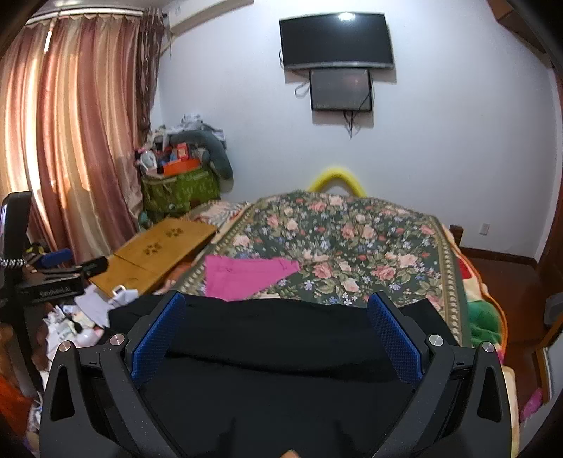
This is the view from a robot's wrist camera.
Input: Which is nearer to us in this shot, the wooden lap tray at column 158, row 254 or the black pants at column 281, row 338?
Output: The black pants.
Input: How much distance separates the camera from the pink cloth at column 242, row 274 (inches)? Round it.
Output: 22 inches.
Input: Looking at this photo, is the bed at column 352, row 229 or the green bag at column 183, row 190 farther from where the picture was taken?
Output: The green bag.
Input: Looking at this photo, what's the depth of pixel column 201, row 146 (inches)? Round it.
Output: 60 inches.
